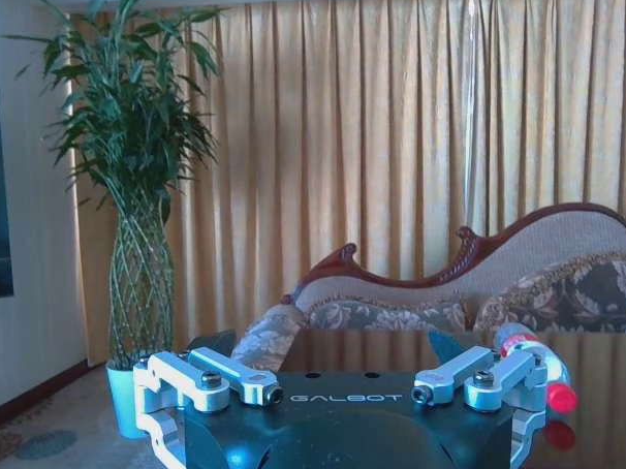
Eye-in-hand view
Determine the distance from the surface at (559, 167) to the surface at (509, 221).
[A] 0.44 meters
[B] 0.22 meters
[A] 0.44 meters
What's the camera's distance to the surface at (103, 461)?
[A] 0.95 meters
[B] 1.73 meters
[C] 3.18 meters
[B] 1.73 meters
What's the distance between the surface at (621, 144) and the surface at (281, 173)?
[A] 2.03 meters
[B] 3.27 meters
[A] 2.03 meters
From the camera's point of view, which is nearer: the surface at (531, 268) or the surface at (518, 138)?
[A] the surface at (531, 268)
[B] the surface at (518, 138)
[A] the surface at (531, 268)
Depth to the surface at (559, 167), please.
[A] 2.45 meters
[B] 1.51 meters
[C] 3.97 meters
[A] 2.45 meters
